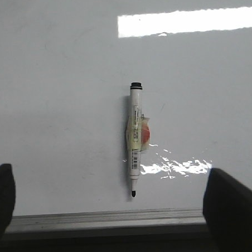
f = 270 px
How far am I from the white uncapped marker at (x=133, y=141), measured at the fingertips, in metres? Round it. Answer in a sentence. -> It's 0.21 metres.
